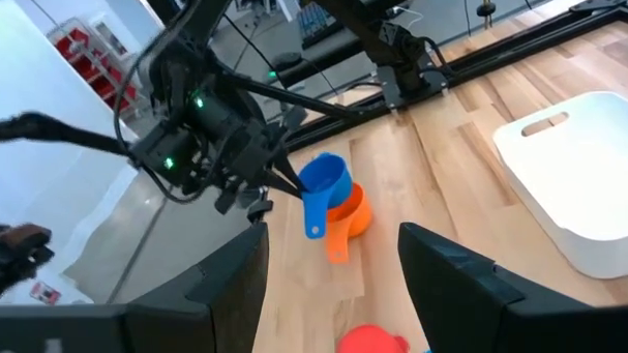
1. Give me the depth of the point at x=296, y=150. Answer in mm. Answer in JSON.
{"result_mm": 809}
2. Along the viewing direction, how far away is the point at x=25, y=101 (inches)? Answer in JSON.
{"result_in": 92.3}
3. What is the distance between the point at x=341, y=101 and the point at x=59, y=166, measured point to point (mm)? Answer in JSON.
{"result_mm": 2558}
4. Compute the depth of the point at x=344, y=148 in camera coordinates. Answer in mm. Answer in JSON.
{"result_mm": 723}
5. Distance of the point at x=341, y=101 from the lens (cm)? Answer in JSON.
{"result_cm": 85.8}
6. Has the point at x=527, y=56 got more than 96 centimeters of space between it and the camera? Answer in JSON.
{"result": false}
